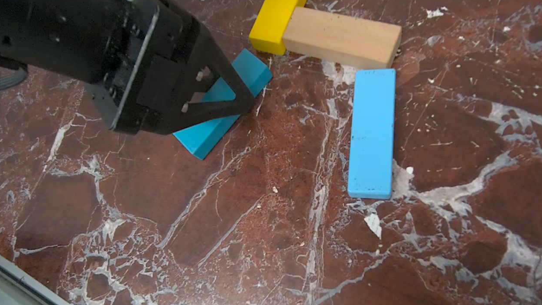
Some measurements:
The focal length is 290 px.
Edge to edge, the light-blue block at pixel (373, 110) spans 2.8cm.
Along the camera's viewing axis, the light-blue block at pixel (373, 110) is 20.7cm out.
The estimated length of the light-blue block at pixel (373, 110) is 8.9cm.
